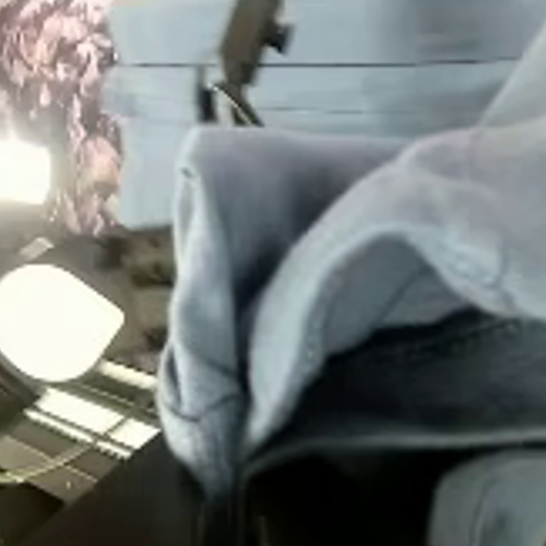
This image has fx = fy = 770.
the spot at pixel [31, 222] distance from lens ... 26.2 in
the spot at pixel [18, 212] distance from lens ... 26.5 in
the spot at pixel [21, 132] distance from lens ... 25.6 in
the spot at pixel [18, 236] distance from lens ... 26.8 in
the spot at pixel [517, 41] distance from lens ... 15.6 in
